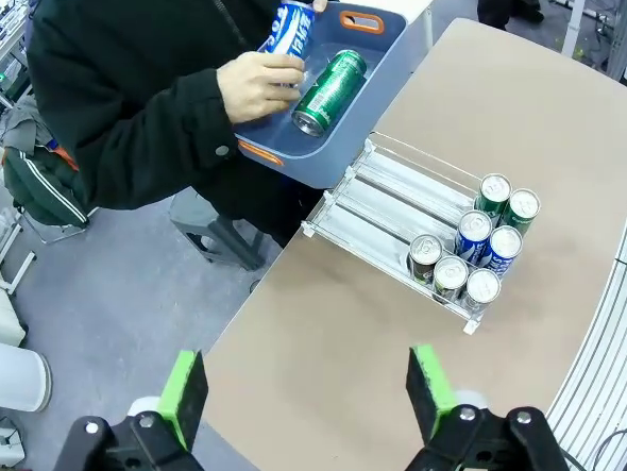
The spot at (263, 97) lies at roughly 47.7 centimetres from the camera.
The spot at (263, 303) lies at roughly 74.0 centimetres from the camera.
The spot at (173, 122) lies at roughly 48.1 centimetres from the camera.
